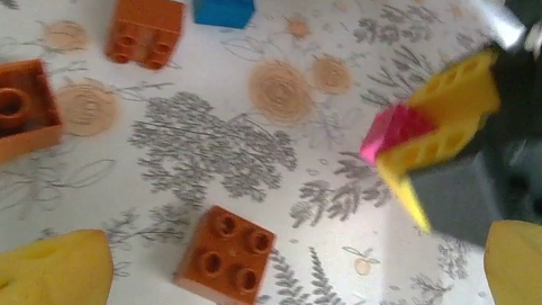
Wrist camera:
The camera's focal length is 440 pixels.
If I poke the right side of the pink brick seen at x=402, y=123, as seen in the image, does it move closer to the orange brick seen at x=222, y=269?
yes
After a 90-degree counterclockwise rotation of the image, is the pink brick seen at x=402, y=123 positioned below or above the orange brick seen at x=222, y=269?
above
Suppose you tipped the photo onto its side so its top edge faced right. Which of the pink brick seen at x=402, y=123 or the orange brick seen at x=222, y=269 would sit nearer the left edge?
the orange brick
